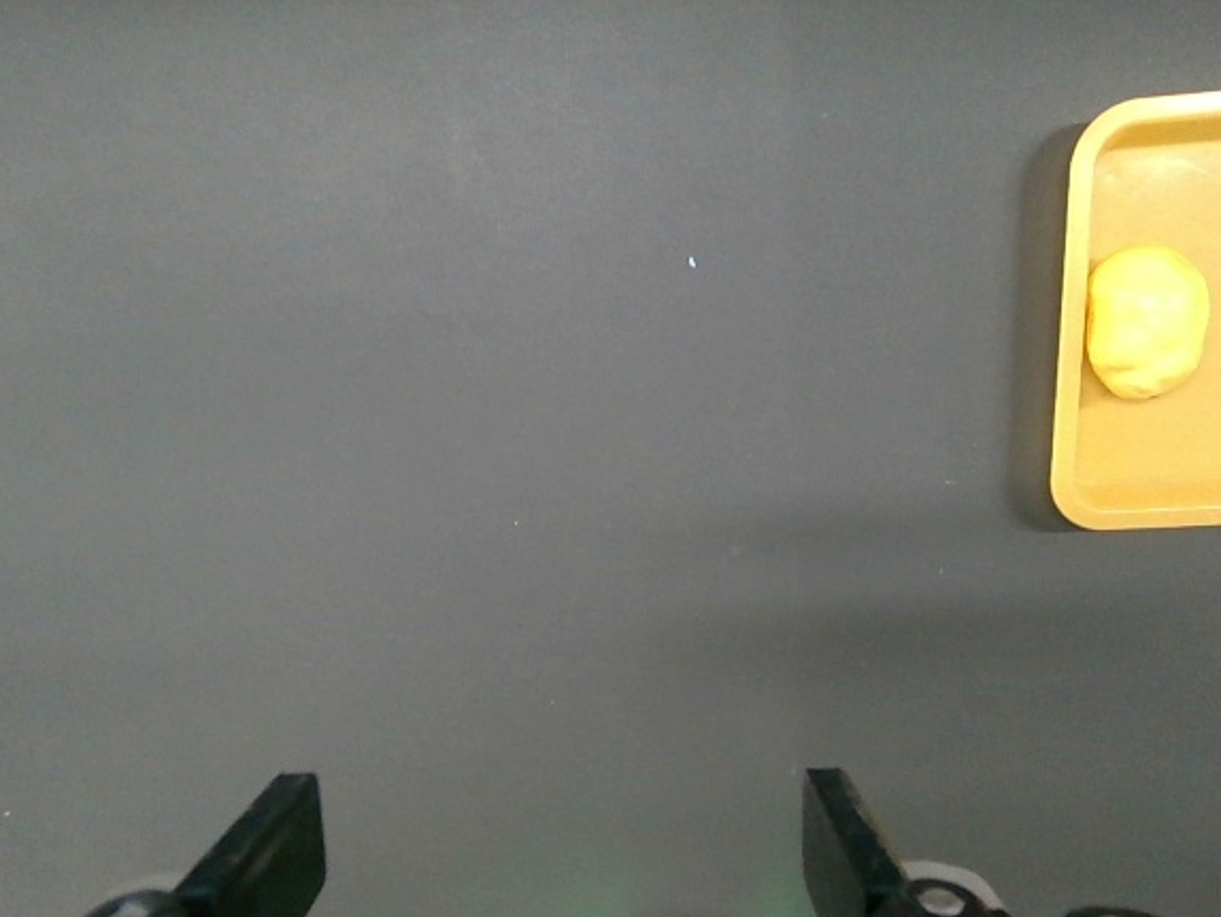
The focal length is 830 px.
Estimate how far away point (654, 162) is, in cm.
53.1
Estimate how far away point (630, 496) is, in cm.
59.0
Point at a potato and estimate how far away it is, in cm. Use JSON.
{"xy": [1147, 320], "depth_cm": 48.6}
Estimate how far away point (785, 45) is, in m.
0.508
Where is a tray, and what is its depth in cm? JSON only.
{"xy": [1207, 473], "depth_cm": 55.4}
